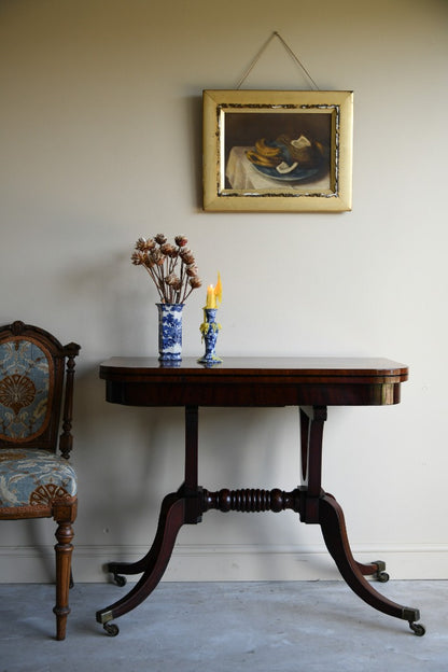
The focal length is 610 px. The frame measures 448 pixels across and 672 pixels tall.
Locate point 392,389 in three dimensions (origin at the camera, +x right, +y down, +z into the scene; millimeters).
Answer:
(597, 189, 2150)

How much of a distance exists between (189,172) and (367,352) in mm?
1139

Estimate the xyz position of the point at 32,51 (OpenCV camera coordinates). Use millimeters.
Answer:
(-847, -1262, 2691)

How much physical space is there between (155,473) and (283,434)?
23.7 inches

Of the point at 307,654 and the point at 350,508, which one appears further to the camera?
the point at 350,508

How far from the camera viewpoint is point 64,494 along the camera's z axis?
2.13 meters

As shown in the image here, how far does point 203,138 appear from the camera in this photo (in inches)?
105

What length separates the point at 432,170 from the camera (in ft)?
8.96

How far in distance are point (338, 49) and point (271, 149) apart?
544 millimetres

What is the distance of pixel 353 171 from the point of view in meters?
2.72

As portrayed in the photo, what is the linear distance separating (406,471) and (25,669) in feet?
5.70

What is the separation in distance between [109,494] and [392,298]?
5.09ft

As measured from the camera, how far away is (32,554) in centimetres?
267

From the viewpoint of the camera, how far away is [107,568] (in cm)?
267

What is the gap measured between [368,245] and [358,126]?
530 millimetres

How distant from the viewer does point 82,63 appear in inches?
106

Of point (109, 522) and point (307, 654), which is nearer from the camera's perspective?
point (307, 654)

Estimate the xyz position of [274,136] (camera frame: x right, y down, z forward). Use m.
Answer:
(0.22, -0.88, 2.69)

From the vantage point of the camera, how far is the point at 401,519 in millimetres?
2754

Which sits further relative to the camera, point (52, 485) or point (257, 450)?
point (257, 450)

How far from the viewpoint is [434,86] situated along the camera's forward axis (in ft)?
8.91
